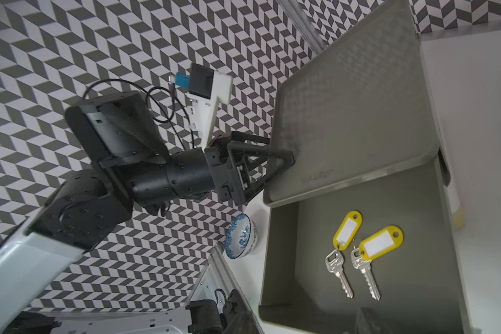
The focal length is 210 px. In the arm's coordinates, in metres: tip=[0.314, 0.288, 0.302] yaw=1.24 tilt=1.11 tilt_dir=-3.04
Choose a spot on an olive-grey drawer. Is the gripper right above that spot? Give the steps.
Olive-grey drawer: pixel (414, 261)
Going straight down, the gripper lands at: (389, 314)
Offset right in the image ≈ 0.032 m
Offset up in the image ≈ 0.040 m
Image right, in the arm's axes = (cos(yaw), sin(yaw)) = (cos(1.24), sin(1.24)) = (0.325, 0.946)
Image up, in the arm's axes = (-sin(yaw), cos(yaw)) = (-0.946, 0.325)
Move = offset right × image right + offset up × image up = 0.032 × (0.325, 0.946) + 0.040 × (-0.946, 0.325) = (-0.027, 0.043) m
Target = tip + move = (0.314, 0.288) + (-0.027, 0.043) = (0.287, 0.331) m
Length of the move = √((-0.027)² + 0.043²) = 0.051 m
Lined up (within 0.02 m)? 0.051 ≥ 0.02, so no
